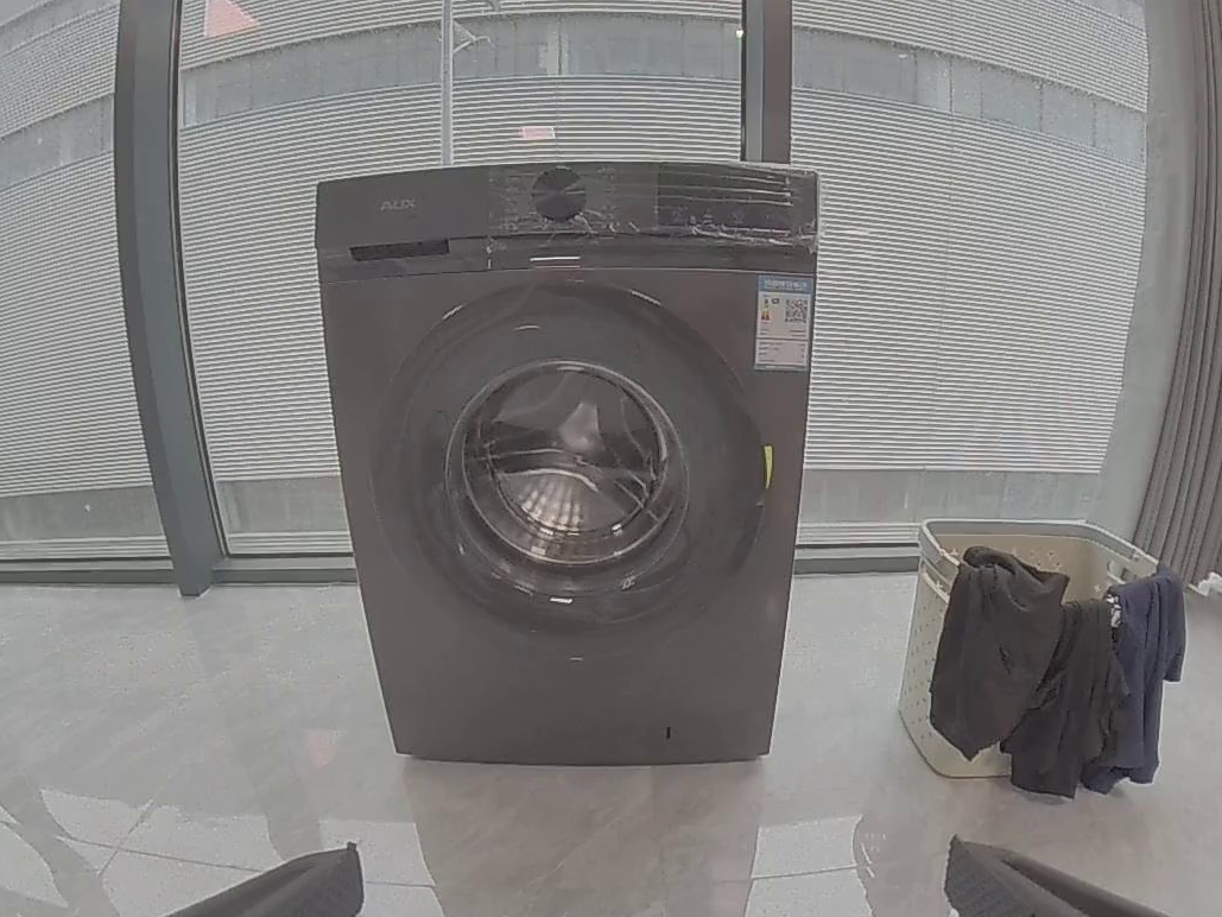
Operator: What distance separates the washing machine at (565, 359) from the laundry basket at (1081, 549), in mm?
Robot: 937 millimeters
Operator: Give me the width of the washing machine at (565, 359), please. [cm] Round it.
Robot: 58 centimeters
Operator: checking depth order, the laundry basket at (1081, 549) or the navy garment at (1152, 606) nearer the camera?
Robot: The navy garment
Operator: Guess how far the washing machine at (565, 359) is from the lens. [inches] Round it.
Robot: 27 inches
